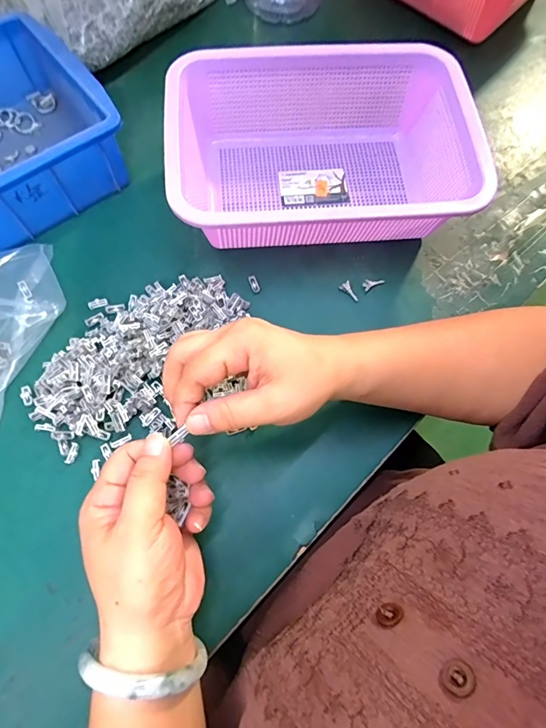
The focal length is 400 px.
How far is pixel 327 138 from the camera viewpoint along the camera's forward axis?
442 millimetres

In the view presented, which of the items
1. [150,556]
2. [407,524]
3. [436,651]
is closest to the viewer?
[436,651]

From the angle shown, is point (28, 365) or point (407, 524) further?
point (28, 365)

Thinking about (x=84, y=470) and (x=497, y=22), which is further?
(x=497, y=22)

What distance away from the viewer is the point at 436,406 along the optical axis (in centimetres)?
29.9

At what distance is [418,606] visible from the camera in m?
0.189

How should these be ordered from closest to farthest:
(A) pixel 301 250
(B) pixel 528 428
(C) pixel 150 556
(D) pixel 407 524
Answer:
(C) pixel 150 556 → (D) pixel 407 524 → (B) pixel 528 428 → (A) pixel 301 250

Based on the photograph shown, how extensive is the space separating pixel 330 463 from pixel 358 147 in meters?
0.343

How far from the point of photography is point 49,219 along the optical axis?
1.237 ft

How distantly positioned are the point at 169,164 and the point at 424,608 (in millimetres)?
344

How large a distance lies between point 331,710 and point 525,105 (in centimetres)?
58.7

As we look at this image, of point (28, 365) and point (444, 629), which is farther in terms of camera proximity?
point (28, 365)

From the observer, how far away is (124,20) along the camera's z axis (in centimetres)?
41.7

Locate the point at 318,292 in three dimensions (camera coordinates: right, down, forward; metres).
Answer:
(0.043, -0.067, 0.381)

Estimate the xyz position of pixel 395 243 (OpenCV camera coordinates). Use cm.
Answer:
(11.7, -11.4, 38.9)

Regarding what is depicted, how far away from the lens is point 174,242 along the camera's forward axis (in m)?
0.391

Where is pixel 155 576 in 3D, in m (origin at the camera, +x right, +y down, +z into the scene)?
(-0.060, 0.108, 0.199)

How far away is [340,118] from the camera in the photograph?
1.408 feet

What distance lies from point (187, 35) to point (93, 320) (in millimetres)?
377

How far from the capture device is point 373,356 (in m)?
0.264

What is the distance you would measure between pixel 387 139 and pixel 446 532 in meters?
0.403

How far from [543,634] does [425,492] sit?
3.53 inches

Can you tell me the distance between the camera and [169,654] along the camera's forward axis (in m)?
0.206
